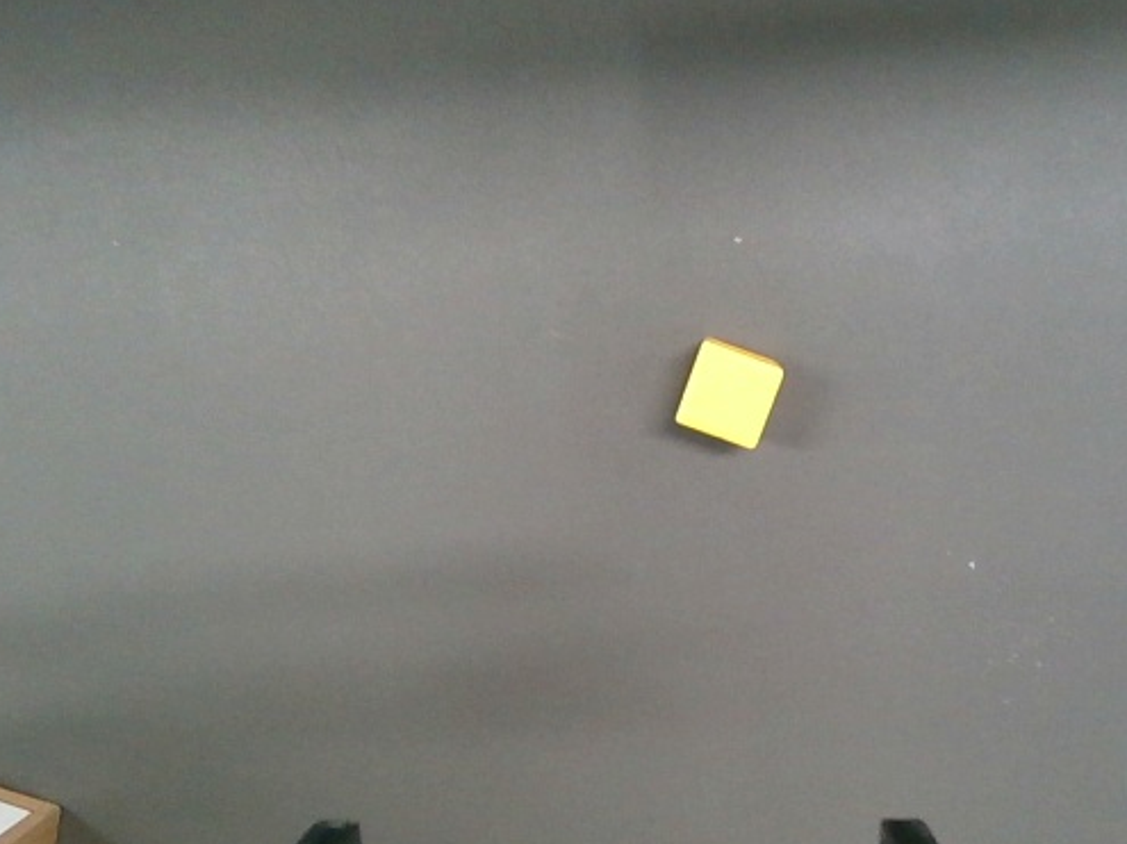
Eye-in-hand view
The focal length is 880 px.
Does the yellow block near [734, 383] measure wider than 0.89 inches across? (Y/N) Y
